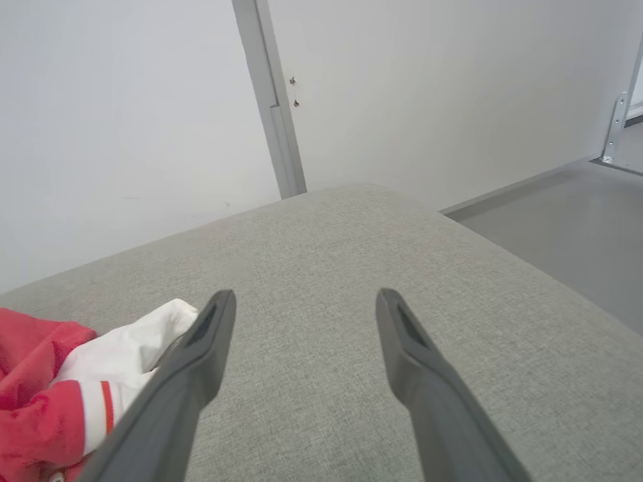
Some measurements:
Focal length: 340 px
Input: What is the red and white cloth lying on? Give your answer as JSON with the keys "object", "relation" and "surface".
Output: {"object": "red and white cloth", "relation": "on", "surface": "grey tabletop"}
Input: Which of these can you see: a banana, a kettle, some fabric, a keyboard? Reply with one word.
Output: fabric
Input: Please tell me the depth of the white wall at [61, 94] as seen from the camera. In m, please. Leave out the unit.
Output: 0.444
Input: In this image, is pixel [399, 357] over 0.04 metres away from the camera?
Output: yes
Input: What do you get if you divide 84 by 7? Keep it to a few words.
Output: twelve
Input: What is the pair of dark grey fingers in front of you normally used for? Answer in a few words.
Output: gripping and picking up objects
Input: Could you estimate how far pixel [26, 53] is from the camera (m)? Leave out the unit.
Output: 0.407
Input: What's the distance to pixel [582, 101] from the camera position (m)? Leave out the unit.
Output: 0.937
